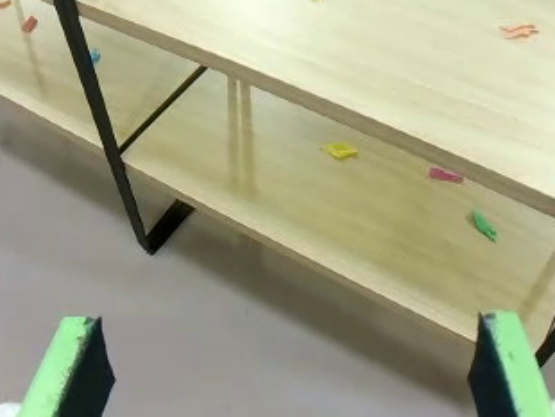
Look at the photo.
Does the gap between the lens and point (215, 331) exceed 1 m? No.
Which is the far one, point (97, 165) or point (305, 321)? point (97, 165)
depth from camera for point (6, 231)
(in m) Just the number. 0.805
Which of point (545, 308) or point (249, 353) is the shorter distance from the camera? point (545, 308)
Looking at this photo, what's the depth of point (162, 333)? (in m) Just the number. 0.710
Distance, point (305, 321) to point (162, 333)? (in m) Just the number. 0.160
